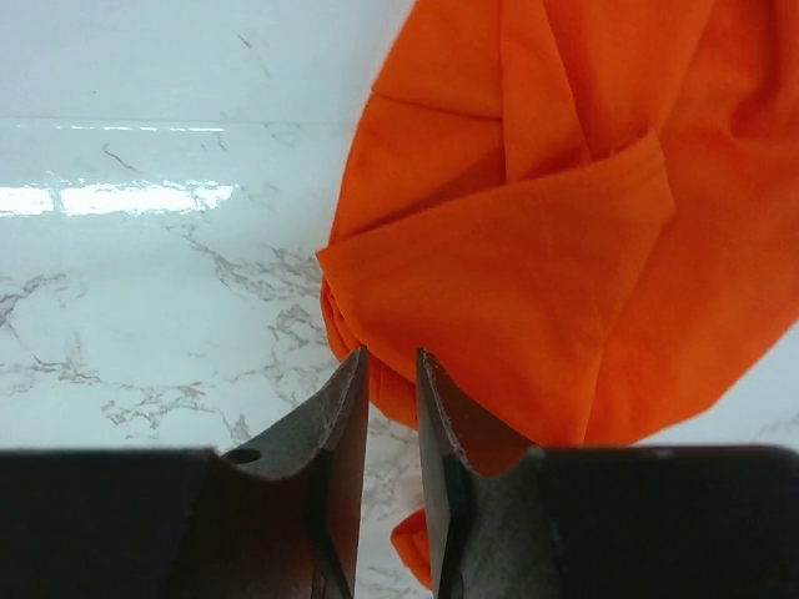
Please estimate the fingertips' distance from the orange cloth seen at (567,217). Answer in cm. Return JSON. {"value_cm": 8.9}
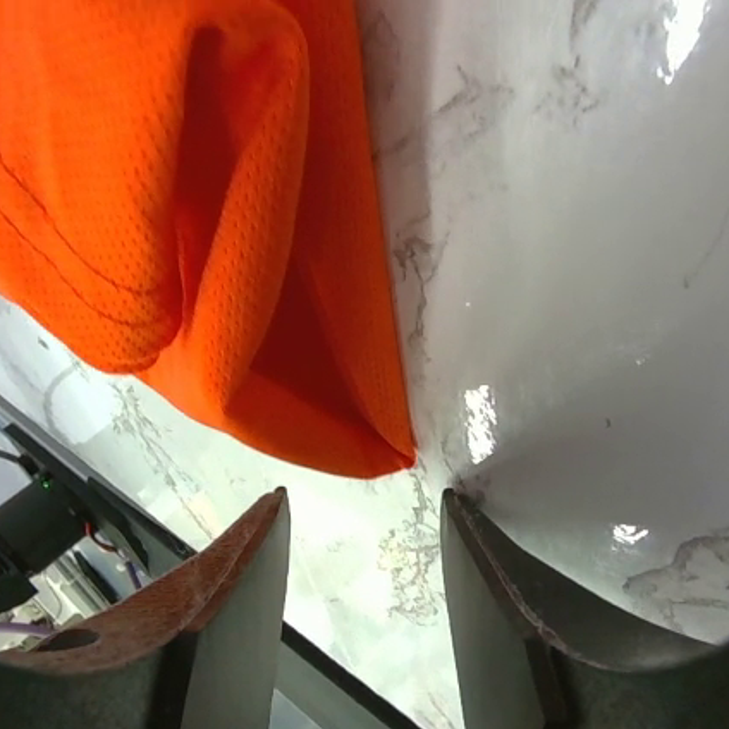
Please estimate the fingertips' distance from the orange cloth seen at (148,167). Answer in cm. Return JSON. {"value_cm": 8.6}
